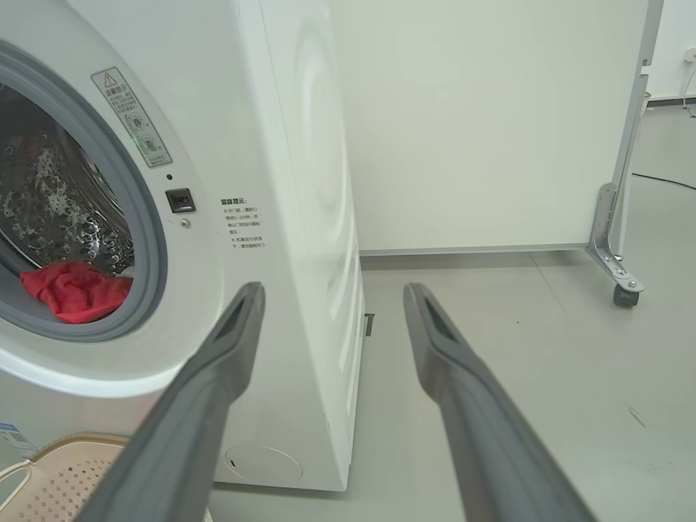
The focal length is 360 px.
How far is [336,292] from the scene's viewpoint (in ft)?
1.688

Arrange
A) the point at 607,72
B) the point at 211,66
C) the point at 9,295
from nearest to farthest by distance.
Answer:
the point at 211,66, the point at 9,295, the point at 607,72

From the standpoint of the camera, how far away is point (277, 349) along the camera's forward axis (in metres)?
0.365

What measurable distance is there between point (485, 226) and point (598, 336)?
359mm

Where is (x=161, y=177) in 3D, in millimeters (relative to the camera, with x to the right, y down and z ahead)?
(-166, -75, 304)

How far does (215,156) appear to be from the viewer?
273mm

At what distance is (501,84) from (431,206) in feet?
0.983

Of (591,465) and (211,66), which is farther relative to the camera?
(591,465)

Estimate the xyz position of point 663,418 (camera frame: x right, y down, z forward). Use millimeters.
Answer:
(526, 263, 592)

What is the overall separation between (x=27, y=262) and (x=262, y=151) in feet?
1.474

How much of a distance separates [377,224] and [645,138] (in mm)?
1975

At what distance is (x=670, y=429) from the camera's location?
1.876 feet

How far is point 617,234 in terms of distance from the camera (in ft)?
3.107

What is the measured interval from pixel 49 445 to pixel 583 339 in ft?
3.259

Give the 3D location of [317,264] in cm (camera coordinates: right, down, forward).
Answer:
(-3.6, 0.3, 40.3)

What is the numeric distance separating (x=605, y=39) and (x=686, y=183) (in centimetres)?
111.4

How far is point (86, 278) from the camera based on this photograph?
0.475 meters

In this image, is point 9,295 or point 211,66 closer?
point 211,66

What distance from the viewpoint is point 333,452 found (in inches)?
17.82

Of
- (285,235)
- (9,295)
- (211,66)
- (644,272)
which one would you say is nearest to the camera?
(211,66)

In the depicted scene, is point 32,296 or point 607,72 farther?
point 607,72

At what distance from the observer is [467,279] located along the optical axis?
3.335 feet

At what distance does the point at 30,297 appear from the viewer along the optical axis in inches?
16.76
